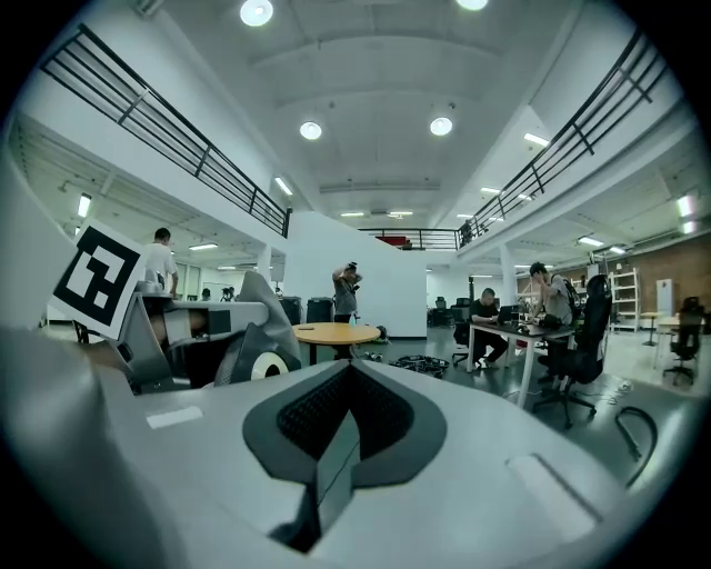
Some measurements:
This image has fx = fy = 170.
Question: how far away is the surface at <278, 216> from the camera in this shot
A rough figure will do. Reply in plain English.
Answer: That's 4.6 m.

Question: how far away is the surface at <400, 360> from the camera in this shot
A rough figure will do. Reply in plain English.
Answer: That's 2.4 m.

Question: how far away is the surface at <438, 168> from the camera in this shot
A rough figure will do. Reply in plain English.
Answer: That's 5.1 m.

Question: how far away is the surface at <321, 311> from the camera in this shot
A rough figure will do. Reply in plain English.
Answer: That's 3.7 m.

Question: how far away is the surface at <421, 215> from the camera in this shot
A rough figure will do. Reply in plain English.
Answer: That's 8.2 m.

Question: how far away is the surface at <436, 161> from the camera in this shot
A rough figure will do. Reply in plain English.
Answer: That's 4.8 m.

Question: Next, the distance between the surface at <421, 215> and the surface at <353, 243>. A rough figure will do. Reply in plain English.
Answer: It's about 5.9 m.

